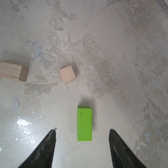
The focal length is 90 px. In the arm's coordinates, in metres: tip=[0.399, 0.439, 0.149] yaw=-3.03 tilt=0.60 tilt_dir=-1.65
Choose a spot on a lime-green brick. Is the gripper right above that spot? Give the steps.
Lime-green brick: at (84, 123)
Where the gripper would land: (74, 112)
Gap right in the picture ≈ 0.018 m
Gap up in the picture ≈ -0.016 m
Picture right, in the arm's axes = (cos(yaw), sin(yaw)) = (cos(-3.03), sin(-3.03)) = (-0.994, -0.111)
Picture up, in the arm's axes = (-sin(yaw), cos(yaw)) = (0.111, -0.994)
Move = gap right · picture right + gap up · picture up = 0.018 · (-0.994, -0.111) + (-0.016) · (0.111, -0.994) = (-0.020, 0.014) m
New position = tip + move = (0.399, 0.439) + (-0.020, 0.014) = (0.379, 0.453) m
Length of the move = √((-0.020)² + 0.014²) = 0.024 m
Lined up (within 0.02 m)? 0.024 ≥ 0.02, so no
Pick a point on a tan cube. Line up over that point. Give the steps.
Tan cube: at (67, 74)
Where the gripper would land: (74, 112)
Gap right in the picture ≈ -0.017 m
Gap up in the picture ≈ 0.079 m
Picture right, in the arm's axes = (cos(yaw), sin(yaw)) = (cos(-3.03), sin(-3.03)) = (-0.994, -0.111)
Picture up, in the arm's axes = (-sin(yaw), cos(yaw)) = (0.111, -0.994)
Move = gap right · picture right + gap up · picture up = -0.017 · (-0.994, -0.111) + 0.079 · (0.111, -0.994) = (0.026, -0.077) m
New position = tip + move = (0.399, 0.439) + (0.026, -0.077) = (0.425, 0.362) m
Length of the move = √(0.026² + (-0.077)²) = 0.081 m
Lined up to begin with (within 0.02 m)? 0.081 ≥ 0.02, so no
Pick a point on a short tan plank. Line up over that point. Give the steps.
Short tan plank: at (7, 69)
Where the gripper would land: (74, 112)
Gap right in the picture ≈ -0.131 m
Gap up in the picture ≈ 0.084 m
Picture right, in the arm's axes = (cos(yaw), sin(yaw)) = (cos(-3.03), sin(-3.03)) = (-0.994, -0.111)
Picture up, in the arm's axes = (-sin(yaw), cos(yaw)) = (0.111, -0.994)
Move = gap right · picture right + gap up · picture up = -0.131 · (-0.994, -0.111) + 0.084 · (0.111, -0.994) = (0.140, -0.069) m
New position = tip + move = (0.399, 0.439) + (0.140, -0.069) = (0.539, 0.370) m
Length of the move = √(0.140² + (-0.069)²) = 0.156 m
Lined up to begin with (within 0.02 m)? 0.156 ≥ 0.02, so no
